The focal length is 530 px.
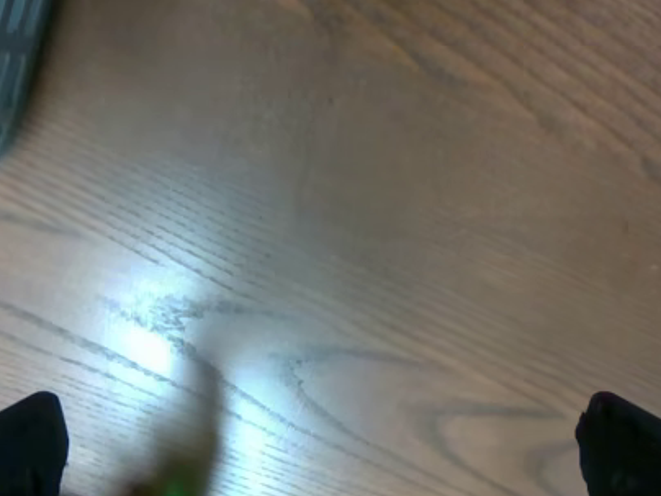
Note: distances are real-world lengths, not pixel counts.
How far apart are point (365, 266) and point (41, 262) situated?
0.702 feet

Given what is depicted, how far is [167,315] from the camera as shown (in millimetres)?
359

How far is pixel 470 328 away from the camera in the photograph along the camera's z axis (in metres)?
0.38

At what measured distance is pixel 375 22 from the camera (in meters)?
0.33

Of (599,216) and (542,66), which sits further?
(599,216)

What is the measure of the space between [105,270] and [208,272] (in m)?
0.07

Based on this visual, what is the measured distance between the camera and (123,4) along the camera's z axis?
30.9cm

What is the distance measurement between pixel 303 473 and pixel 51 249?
240 mm

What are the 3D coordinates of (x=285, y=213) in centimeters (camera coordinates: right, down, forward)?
(-3.0, -2.3, 35.0)

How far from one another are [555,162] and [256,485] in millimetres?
315

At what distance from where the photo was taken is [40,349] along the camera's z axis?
35.7 cm

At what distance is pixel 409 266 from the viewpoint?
1.203 ft

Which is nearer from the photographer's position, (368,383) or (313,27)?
(313,27)

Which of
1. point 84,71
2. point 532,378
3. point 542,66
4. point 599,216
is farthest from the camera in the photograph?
point 532,378

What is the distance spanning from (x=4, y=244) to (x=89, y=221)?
0.06m

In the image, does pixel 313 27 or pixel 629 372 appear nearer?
pixel 313 27

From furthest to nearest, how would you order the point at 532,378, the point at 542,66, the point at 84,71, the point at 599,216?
1. the point at 532,378
2. the point at 599,216
3. the point at 542,66
4. the point at 84,71

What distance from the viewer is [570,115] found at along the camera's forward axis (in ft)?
1.15

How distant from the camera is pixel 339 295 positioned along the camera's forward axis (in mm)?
367

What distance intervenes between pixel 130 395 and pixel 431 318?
218 mm

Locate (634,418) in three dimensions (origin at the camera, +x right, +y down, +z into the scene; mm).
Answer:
(47, 26, 83)

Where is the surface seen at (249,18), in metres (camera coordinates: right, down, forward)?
(-0.049, -0.139, 0.318)

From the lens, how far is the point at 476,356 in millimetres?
388
